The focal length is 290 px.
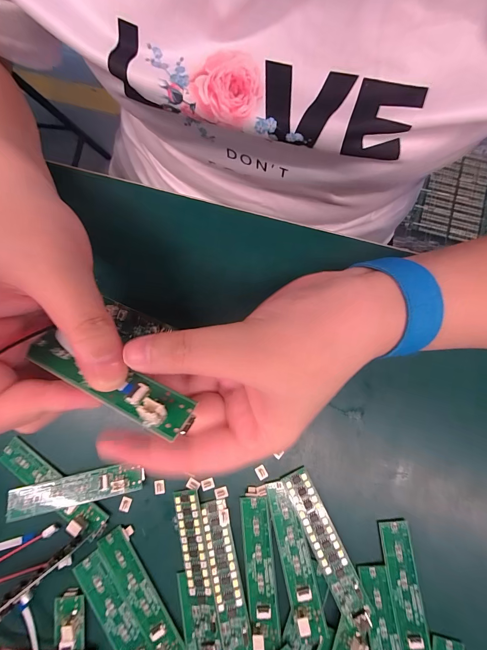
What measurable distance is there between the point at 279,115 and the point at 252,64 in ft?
0.100

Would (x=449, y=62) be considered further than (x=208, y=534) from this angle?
No

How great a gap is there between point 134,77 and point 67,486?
0.242 m

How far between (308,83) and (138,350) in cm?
15.4

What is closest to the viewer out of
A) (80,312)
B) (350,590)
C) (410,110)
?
(80,312)

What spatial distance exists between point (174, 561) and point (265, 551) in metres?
0.057

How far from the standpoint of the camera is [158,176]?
287 mm

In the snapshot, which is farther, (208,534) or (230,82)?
(208,534)

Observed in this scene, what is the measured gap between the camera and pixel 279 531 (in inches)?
6.87

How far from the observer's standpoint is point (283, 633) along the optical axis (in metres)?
0.165

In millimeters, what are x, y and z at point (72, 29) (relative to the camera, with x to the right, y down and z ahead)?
(-91, -156, 151)

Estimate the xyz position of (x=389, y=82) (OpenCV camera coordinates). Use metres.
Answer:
(0.068, -0.114, 0.134)

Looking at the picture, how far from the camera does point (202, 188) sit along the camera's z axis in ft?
0.851

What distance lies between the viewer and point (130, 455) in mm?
119

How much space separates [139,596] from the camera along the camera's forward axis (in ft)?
0.561

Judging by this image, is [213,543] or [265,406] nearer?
[265,406]

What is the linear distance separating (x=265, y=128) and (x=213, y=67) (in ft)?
0.139

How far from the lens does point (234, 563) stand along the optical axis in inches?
6.73

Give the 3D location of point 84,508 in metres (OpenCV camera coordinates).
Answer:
(-0.100, 0.116, 0.180)

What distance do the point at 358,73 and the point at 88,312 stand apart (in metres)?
0.165

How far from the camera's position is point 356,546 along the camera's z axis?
17.5 cm

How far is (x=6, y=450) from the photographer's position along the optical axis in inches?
7.43

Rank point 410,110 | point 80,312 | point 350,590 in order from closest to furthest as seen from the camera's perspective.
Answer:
point 80,312 < point 410,110 < point 350,590
